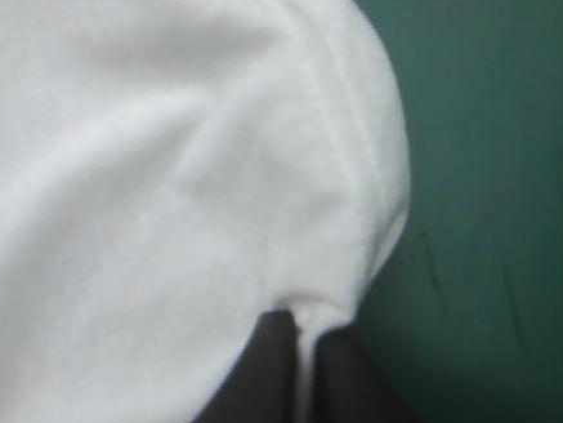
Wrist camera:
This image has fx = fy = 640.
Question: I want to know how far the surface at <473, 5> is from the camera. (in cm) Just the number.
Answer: 11.5

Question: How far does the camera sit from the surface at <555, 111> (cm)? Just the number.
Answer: 11.4

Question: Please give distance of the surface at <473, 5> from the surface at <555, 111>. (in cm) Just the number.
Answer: 2.4

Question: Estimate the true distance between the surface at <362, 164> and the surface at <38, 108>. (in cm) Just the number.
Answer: 6.0

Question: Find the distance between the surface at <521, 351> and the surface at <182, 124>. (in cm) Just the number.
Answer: 7.4

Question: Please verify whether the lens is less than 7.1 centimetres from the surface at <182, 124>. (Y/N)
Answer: N

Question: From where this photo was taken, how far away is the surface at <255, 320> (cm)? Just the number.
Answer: 11.6

